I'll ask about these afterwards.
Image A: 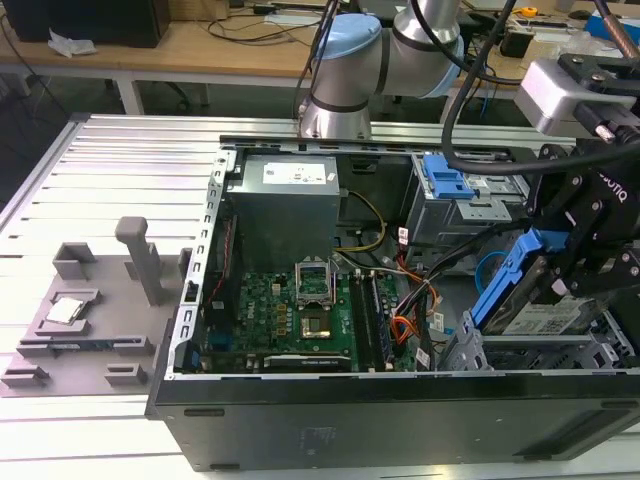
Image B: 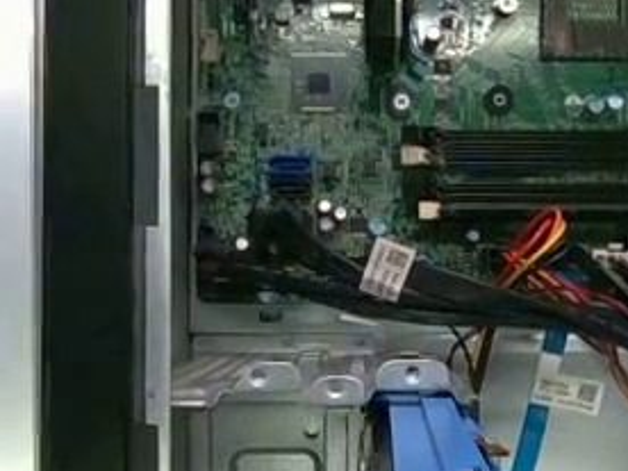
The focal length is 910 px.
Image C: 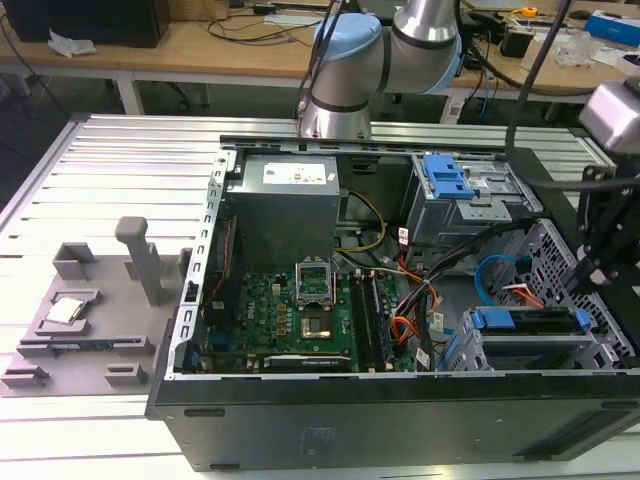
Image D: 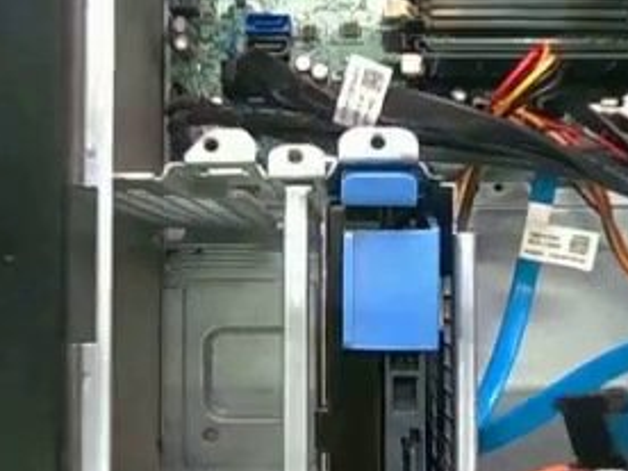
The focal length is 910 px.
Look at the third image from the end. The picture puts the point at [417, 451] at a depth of 16 cm.
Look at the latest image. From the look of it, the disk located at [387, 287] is 20 cm from the camera.
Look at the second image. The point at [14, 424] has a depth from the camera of 38 cm.
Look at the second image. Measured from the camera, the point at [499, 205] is 34 cm away.
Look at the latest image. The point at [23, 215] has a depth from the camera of 18 cm.
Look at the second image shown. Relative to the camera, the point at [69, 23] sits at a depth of 20 cm.
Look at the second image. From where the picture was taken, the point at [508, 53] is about 36 cm away.
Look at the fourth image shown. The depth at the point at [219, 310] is 35 cm.
